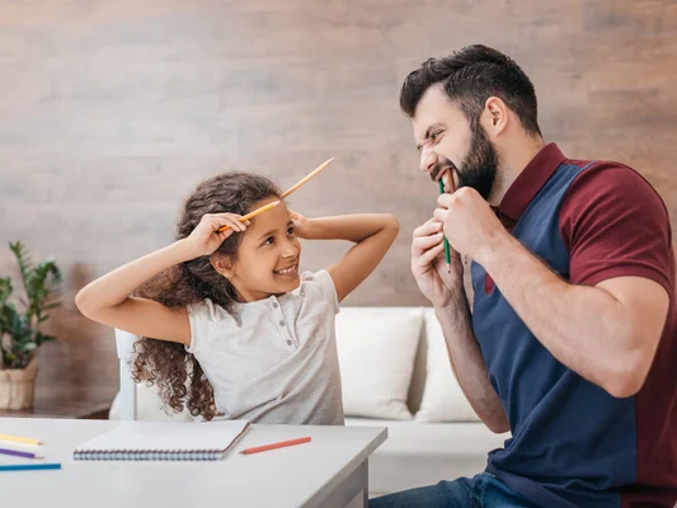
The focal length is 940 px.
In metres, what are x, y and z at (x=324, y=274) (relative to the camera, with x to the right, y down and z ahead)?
(-0.03, 0.05, 2.20)

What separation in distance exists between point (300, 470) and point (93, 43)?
3207 mm

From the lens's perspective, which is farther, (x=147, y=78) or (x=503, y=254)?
(x=147, y=78)

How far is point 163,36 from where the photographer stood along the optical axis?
402 cm

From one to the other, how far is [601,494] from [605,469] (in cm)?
4

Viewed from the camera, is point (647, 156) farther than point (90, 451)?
Yes

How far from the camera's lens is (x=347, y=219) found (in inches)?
91.1

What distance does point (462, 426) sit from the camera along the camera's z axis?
3.13 m

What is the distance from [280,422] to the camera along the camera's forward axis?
197cm

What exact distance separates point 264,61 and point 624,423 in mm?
2848

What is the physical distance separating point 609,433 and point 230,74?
2896mm

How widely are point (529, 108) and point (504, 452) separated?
0.63 metres

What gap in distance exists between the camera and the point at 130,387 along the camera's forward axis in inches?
81.5

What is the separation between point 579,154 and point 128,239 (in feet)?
6.33

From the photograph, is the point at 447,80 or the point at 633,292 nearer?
the point at 633,292

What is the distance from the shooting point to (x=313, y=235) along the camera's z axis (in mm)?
2240

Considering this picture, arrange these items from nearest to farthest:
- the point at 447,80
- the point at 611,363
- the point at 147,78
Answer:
1. the point at 611,363
2. the point at 447,80
3. the point at 147,78

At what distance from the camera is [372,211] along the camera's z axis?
3.81m

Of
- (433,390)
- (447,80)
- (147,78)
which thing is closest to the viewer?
(447,80)

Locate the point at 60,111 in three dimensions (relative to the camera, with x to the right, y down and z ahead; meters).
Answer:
(-1.23, -0.63, 4.15)

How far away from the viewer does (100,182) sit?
13.5ft

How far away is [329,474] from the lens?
50.6 inches

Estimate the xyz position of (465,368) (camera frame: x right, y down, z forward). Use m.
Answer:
(0.24, 0.21, 1.75)
